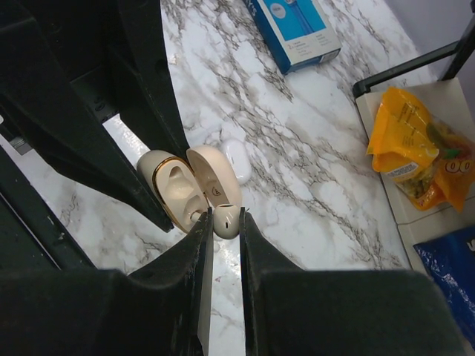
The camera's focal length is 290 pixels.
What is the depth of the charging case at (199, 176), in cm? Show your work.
Physical size ≈ 4.0 cm
Edges: (157, 197), (228, 163)
Size in the image = sqrt((228 - 157)^2 + (197 - 163)^2) = 79 px
Distance = focal length * physical size / size in the image = 290 * 4.0 / 79 = 14.7 cm
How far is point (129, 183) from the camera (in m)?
0.143
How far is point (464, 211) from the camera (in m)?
0.519
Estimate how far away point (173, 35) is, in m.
0.443
